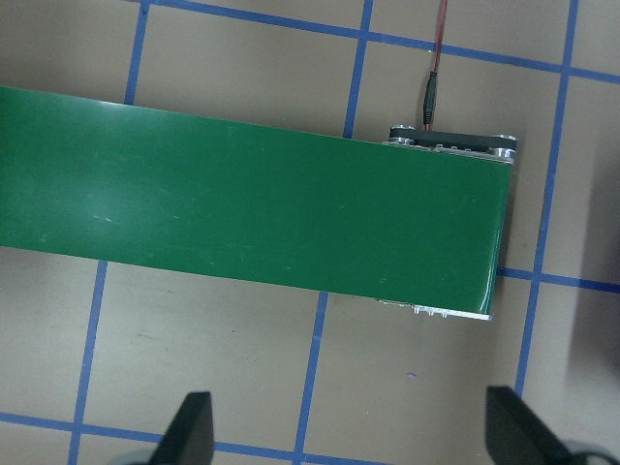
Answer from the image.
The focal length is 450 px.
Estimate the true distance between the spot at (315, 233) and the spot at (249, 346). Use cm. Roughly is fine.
16 centimetres
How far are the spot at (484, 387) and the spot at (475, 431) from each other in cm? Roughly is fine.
5 centimetres
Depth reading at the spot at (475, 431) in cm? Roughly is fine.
51 centimetres
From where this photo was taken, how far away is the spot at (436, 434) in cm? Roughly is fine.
50 centimetres
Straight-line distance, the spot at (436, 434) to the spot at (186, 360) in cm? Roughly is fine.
29 centimetres
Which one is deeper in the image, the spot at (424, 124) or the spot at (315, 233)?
the spot at (424, 124)
